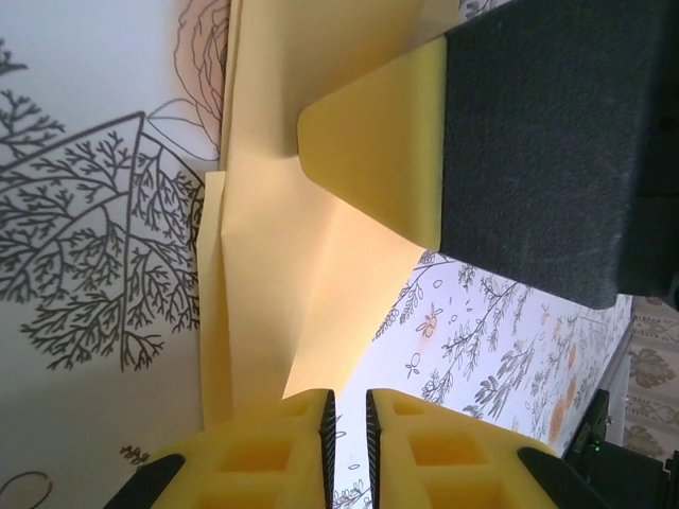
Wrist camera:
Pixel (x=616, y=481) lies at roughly 37.2cm from the camera.
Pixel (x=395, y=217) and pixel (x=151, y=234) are 4.7cm apart.
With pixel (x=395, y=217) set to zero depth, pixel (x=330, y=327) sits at 4.2cm.
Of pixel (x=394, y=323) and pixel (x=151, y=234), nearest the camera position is pixel (x=151, y=234).
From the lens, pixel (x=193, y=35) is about 8.0cm away.
